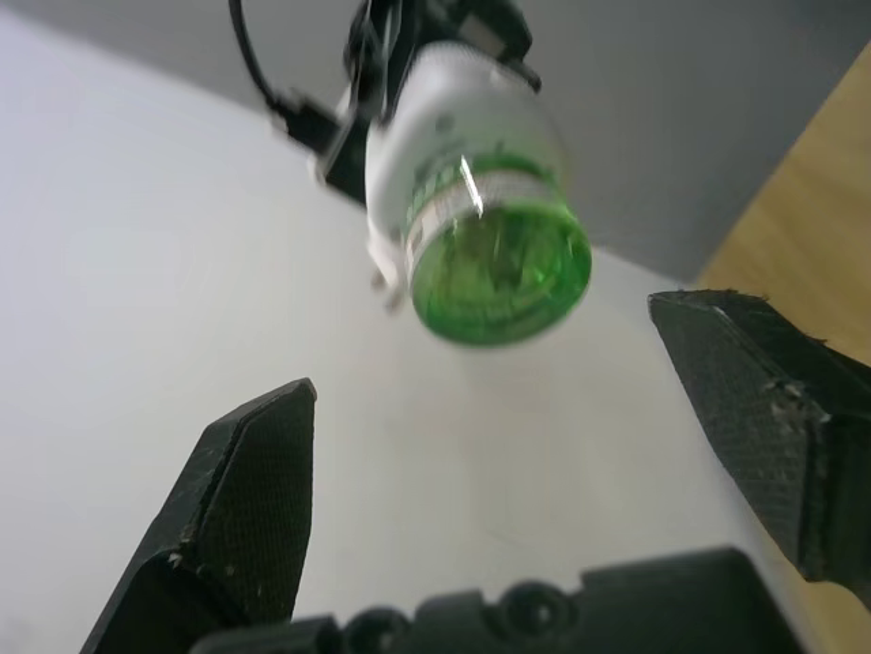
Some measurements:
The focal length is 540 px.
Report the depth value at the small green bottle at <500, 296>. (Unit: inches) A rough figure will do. 6
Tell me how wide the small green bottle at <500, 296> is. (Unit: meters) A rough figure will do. 0.05
